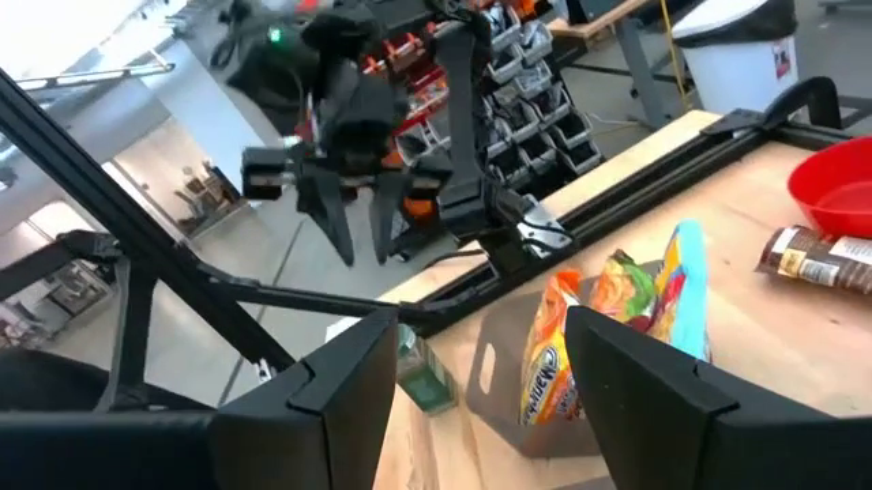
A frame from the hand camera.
Along the gripper's forward direction, how far do the fingertips have left to the brown packet at <827, 260>?
24.3 centimeters
Is the brown packet at <827, 260> found on the right side of the jaws from the camera's view? Yes or no?
Yes
